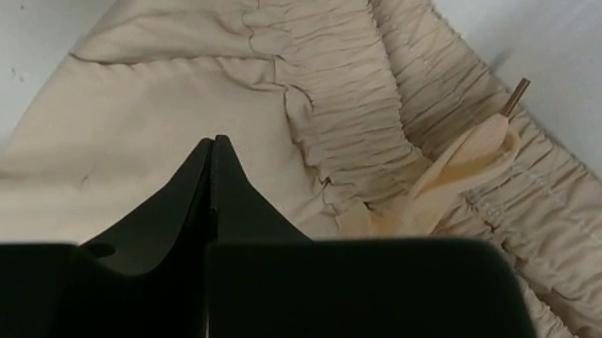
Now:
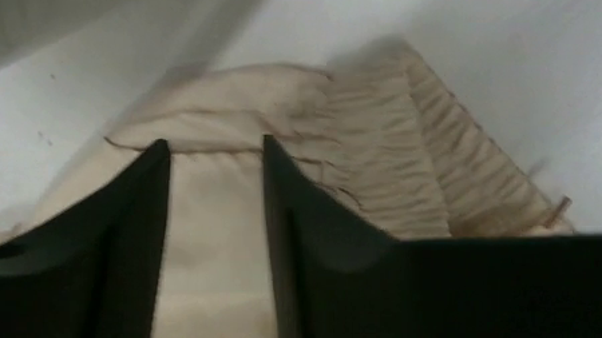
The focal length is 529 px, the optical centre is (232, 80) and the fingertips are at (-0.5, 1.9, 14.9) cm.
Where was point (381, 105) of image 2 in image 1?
out of view
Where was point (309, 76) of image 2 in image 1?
out of view
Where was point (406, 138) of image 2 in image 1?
[359, 25]
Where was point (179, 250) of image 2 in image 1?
[134, 161]
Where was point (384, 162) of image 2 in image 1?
[335, 51]
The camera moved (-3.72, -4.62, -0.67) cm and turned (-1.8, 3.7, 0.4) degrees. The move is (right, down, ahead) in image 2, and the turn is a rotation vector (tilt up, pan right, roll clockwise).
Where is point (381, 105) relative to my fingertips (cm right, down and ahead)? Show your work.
In image 1: out of view, so can't triangulate
Estimated depth ≈ 21.3 cm
Right of the camera = (x - centre x) · depth / focal length = (381 - 232) · 21.3 / 529 = 6.0 cm
Down from the camera = (y - centre y) · depth / focal length = (105 - 80) · 21.3 / 529 = 1.0 cm
From the fingertips = (right, down, depth) - fingertips = (6.0, 1.0, 21.3) - (-0.5, 1.9, 14.9) = (6.5, -0.9, 6.4) cm
Would closing now pinch that exact spot? no
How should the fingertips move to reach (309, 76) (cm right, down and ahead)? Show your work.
In image 1: out of view, so can't triangulate
Estimated depth ≈ 22.6 cm
Right of the camera = (x - centre x) · depth / focal length = (309 - 232) · 22.6 / 529 = 3.3 cm
Down from the camera = (y - centre y) · depth / focal length = (76 - 80) · 22.6 / 529 = -0.2 cm
From the fingertips = (right, down, depth) - fingertips = (3.3, -0.2, 22.6) - (-0.5, 1.9, 14.9) = (3.8, -2.1, 7.7) cm
Would closing now pinch that exact spot? no
